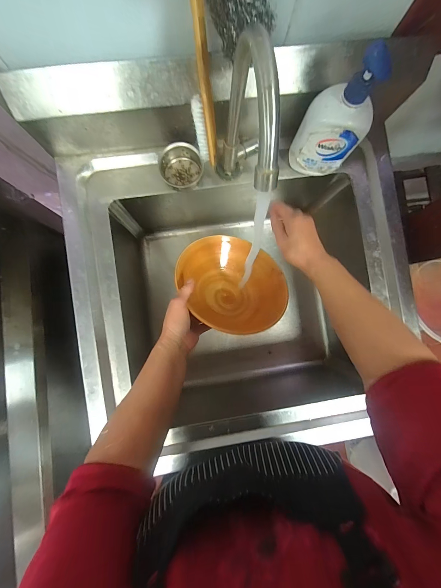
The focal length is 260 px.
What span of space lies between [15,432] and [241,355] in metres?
0.513

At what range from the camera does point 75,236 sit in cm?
43.5

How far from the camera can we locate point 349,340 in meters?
0.349

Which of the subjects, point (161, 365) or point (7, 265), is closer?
point (161, 365)

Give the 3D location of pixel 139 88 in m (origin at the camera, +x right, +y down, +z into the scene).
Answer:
(-0.108, -0.276, 0.346)

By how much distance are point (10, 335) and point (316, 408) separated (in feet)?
2.126

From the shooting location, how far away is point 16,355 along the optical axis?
57.1 cm

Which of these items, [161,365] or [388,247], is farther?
[388,247]

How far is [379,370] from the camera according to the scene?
1.045 feet

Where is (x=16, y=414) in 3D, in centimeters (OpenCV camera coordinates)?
(-42.9, 25.3, 54.2)

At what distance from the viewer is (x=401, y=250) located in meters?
0.464

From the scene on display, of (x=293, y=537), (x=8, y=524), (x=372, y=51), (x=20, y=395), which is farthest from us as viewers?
(x=20, y=395)

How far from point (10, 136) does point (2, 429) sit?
0.459 m

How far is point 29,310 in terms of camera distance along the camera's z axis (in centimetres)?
59.0

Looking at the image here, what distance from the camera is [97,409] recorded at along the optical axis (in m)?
0.427

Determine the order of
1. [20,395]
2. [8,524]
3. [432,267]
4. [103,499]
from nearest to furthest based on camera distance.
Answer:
1. [103,499]
2. [8,524]
3. [20,395]
4. [432,267]

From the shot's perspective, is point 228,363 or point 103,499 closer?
point 103,499

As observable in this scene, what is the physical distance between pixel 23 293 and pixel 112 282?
0.992 feet

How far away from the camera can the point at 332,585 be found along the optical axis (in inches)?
6.34

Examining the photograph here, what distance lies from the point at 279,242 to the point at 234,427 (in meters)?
0.320

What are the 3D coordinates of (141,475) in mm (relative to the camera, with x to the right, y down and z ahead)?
(-89, 206, 293)

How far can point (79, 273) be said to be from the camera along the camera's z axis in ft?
1.414

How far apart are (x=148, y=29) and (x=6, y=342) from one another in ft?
2.042
